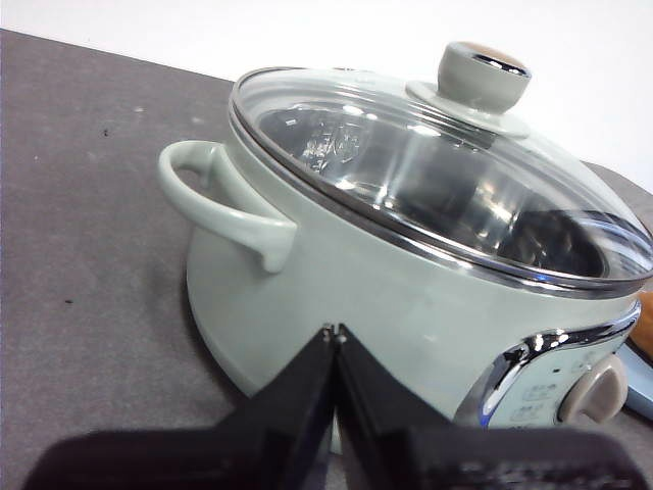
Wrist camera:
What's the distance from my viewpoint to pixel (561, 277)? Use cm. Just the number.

18.3

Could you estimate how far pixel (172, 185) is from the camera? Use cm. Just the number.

19.3

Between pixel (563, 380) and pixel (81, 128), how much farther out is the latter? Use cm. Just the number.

23.1

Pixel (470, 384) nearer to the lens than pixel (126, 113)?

Yes.

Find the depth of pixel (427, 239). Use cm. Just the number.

17.2

